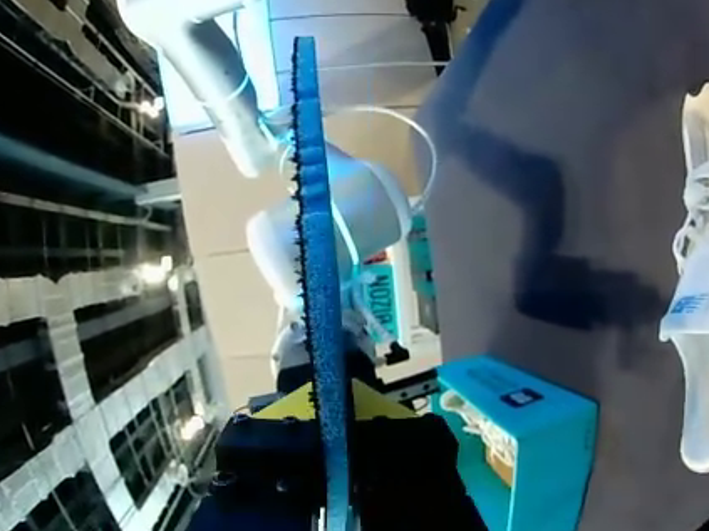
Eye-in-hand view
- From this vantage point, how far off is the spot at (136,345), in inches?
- Roughly 216.9 inches.
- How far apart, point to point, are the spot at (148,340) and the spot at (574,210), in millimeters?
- Just about 7122 millimeters.
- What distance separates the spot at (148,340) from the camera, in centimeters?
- It's 590.6 centimeters away.
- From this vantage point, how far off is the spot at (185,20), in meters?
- Maybe 0.317 meters.
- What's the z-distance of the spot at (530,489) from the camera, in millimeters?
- 355 millimeters, roughly.
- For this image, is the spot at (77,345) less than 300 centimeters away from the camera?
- no
